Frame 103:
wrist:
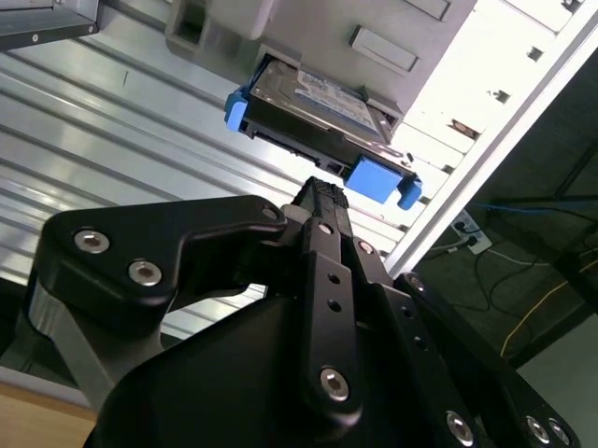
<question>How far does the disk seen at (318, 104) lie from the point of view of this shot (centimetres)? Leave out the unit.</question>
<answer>22.7</answer>
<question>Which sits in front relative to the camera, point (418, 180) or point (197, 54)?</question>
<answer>point (418, 180)</answer>
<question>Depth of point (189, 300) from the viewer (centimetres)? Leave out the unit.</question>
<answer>9.7</answer>
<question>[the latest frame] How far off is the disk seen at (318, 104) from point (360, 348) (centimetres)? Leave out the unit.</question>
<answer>17.5</answer>
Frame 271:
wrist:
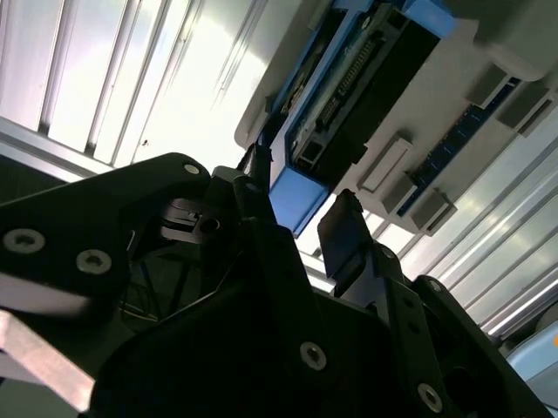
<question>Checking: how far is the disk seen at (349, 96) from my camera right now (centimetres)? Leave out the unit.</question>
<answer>13.1</answer>
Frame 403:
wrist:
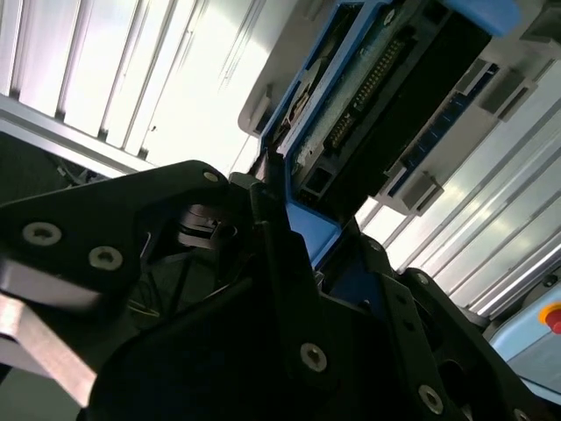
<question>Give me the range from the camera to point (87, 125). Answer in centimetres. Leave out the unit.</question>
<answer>32.7</answer>
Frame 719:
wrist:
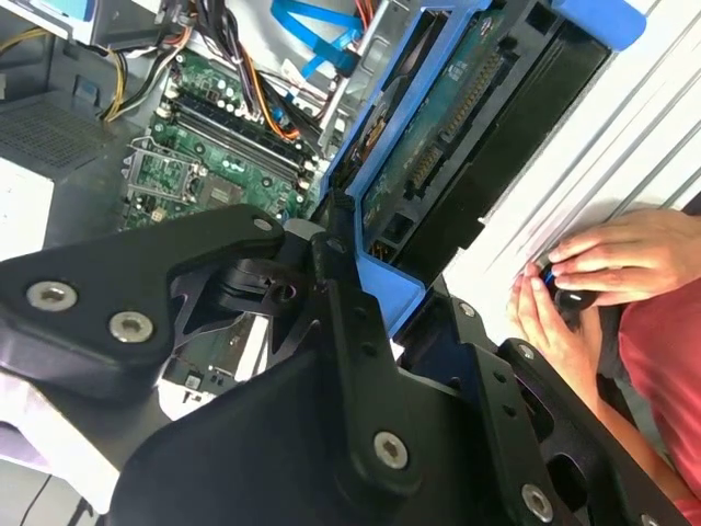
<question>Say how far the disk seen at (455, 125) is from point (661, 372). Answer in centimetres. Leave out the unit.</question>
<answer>74.6</answer>
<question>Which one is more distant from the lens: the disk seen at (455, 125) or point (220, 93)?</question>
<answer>point (220, 93)</answer>
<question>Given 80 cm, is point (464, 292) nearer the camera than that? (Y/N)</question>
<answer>Y.</answer>
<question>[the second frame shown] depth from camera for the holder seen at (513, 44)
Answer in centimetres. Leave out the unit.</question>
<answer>13.0</answer>
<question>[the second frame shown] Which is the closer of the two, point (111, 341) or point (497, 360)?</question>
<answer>point (111, 341)</answer>
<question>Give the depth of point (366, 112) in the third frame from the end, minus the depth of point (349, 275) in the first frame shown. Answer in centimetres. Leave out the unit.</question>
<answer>3.5</answer>
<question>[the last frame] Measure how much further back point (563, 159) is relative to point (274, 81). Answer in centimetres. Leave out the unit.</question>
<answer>8.1</answer>
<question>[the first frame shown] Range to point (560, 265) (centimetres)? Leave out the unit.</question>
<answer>137.3</answer>
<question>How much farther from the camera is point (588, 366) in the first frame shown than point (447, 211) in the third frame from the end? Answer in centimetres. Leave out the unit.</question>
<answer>114.8</answer>
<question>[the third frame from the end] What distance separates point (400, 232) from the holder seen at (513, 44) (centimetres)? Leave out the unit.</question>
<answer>24.5</answer>
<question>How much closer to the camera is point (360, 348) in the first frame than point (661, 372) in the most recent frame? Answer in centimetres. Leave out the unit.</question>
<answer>57.8</answer>
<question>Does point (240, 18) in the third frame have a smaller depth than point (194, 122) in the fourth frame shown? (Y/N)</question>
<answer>Y.</answer>
